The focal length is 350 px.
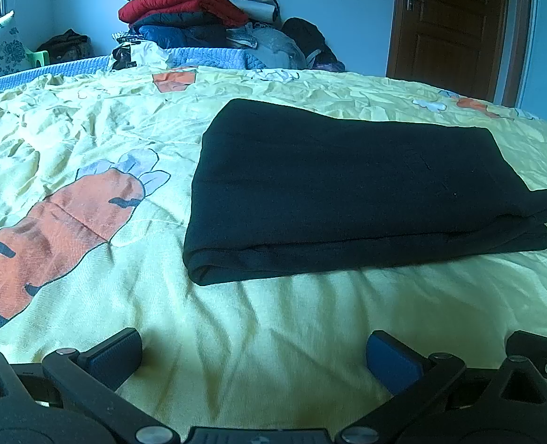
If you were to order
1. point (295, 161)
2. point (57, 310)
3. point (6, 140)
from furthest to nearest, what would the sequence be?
point (6, 140) > point (295, 161) > point (57, 310)

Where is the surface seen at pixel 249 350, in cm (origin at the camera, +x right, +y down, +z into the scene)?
(-1.0, 5.5, 14.2)

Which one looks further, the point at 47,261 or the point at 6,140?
the point at 6,140

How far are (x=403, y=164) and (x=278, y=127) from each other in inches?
4.12

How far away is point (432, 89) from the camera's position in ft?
2.139

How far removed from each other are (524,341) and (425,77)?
2.557 m

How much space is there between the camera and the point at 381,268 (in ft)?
0.630

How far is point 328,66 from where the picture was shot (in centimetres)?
206.7

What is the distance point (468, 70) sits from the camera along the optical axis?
212.6 centimetres

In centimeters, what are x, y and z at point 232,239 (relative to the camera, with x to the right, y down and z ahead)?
(-2.0, 0.8, 17.1)

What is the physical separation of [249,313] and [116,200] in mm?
144

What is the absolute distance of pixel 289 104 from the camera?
0.456 m

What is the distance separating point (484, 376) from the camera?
3.12 inches

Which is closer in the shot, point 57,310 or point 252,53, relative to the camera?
point 57,310

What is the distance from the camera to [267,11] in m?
1.825

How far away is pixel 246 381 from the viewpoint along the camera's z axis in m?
0.129

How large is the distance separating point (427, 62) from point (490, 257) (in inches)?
97.50

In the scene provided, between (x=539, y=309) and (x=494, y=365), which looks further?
(x=539, y=309)

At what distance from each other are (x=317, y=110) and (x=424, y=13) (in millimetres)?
2269

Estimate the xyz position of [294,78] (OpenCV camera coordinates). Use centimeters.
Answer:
(4.1, -27.5, 62.8)

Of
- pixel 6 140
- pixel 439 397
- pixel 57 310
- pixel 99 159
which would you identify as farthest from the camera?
pixel 6 140

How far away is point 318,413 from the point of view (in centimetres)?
11.9

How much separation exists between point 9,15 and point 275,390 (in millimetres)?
2589
